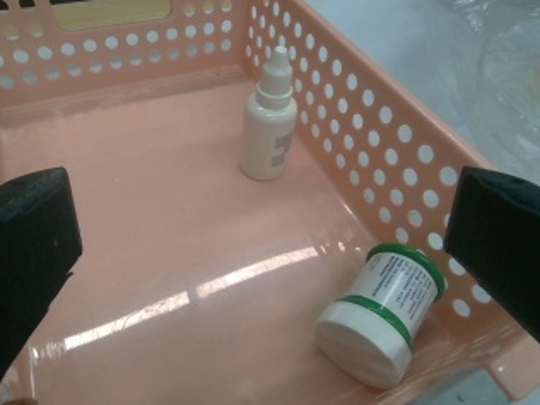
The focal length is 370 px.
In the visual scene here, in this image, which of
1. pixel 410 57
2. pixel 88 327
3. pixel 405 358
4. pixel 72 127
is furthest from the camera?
pixel 410 57

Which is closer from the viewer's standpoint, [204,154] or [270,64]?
[270,64]

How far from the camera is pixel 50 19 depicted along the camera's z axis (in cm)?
23.3

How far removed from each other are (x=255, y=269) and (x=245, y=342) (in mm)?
40

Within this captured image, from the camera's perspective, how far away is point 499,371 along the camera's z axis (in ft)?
0.35

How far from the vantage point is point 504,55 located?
0.38 m

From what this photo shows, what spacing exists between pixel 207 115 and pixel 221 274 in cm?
13.1

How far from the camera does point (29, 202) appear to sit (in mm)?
64

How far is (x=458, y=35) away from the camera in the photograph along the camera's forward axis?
391mm

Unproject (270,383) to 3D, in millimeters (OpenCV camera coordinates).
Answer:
(0, 83, 170)

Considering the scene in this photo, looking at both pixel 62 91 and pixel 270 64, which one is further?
pixel 62 91

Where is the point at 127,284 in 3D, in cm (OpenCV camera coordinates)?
(-7.4, 4.3, 18.8)

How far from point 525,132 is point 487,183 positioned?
28.6 centimetres

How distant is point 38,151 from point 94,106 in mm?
54

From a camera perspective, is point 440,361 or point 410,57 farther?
point 410,57

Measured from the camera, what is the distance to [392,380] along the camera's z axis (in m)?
0.15

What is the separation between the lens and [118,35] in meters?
0.26

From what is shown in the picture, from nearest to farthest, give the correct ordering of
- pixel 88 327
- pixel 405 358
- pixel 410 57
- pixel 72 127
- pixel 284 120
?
pixel 405 358 → pixel 88 327 → pixel 284 120 → pixel 72 127 → pixel 410 57

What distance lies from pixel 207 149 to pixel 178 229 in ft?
0.22

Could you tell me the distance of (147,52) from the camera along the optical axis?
0.27 meters

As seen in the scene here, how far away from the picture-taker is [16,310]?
0.06 metres

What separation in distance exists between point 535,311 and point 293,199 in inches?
6.87

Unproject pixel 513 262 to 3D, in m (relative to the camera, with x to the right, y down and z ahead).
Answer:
(0.045, 0.011, 0.071)
